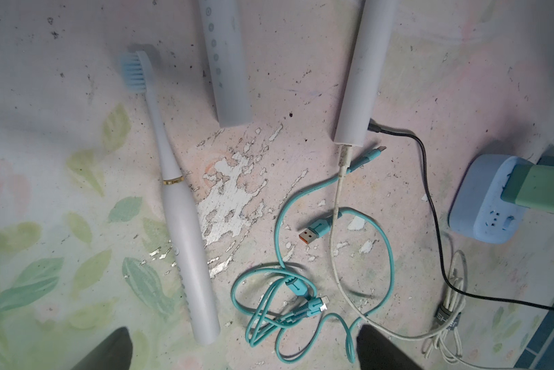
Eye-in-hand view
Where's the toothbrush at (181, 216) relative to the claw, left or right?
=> left
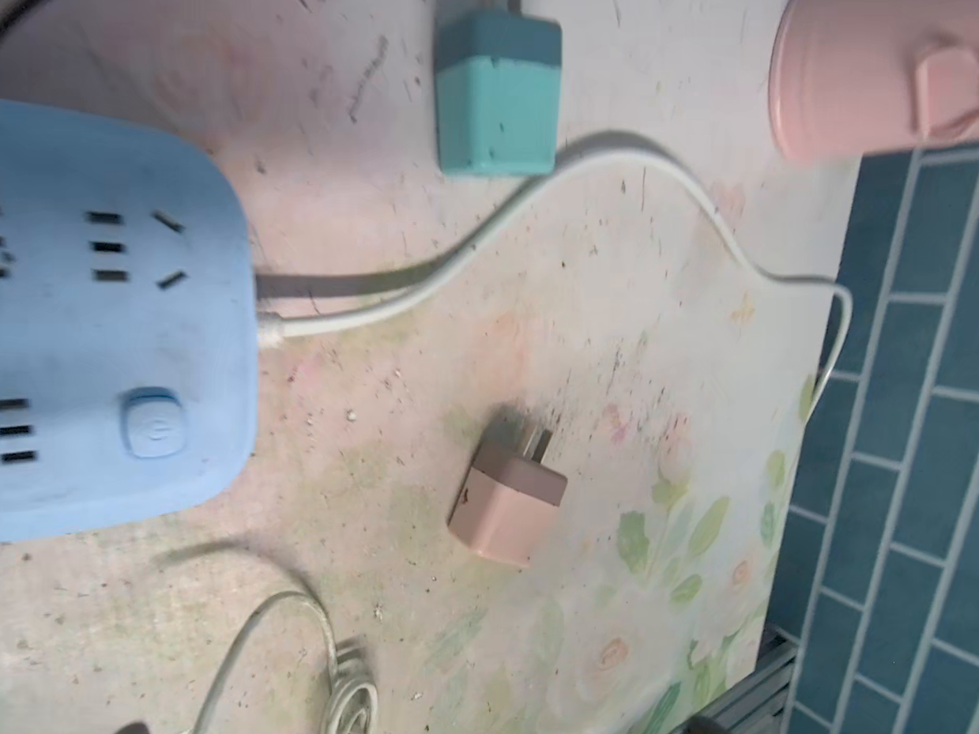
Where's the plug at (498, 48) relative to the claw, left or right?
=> right
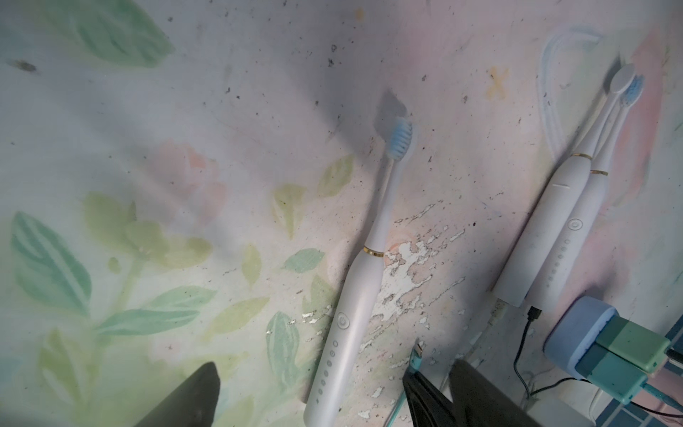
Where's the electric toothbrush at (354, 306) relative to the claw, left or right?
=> right
